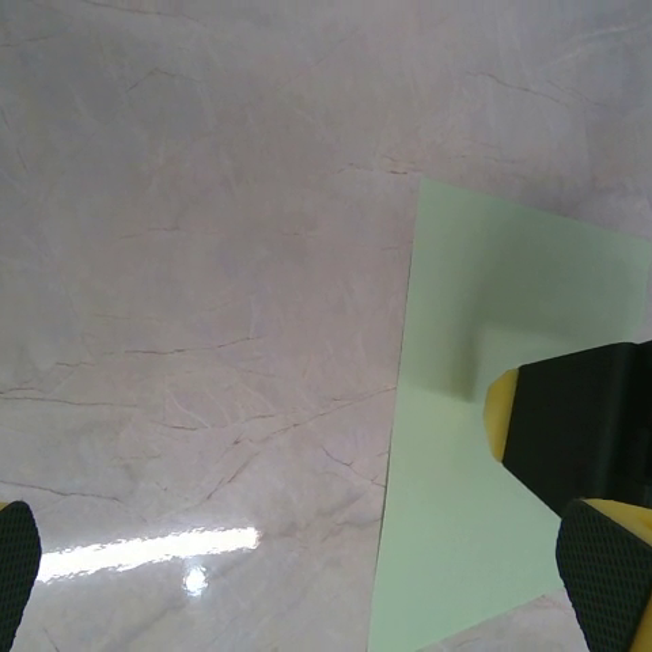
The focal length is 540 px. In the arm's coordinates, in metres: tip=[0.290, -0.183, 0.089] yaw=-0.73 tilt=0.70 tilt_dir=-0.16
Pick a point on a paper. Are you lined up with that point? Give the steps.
Paper: at (514, 285)
Going straight down, the gripper lands at: (146, 432)
Gap right in the picture: about 0.169 m
Gap up in the picture: about 0.039 m
Picture right, in the arm's axes = (cos(yaw), sin(yaw)) = (cos(-0.73), sin(-0.73)) = (0.745, -0.667)
Picture up, in the arm's axes = (-sin(yaw), cos(yaw)) = (0.667, 0.745)
Move = gap right * picture right + gap up * picture up = 0.169 * (0.745, -0.667) + 0.039 * (0.667, 0.745) = (0.152, -0.084) m
Target = tip + move = (0.290, -0.183) + (0.152, -0.084) = (0.442, -0.267) m
Distance to move = sqrt(0.152^2 + (-0.084)^2) = 0.174 m
Lined up (within 0.02 m)? 0.174 >= 0.02, so no
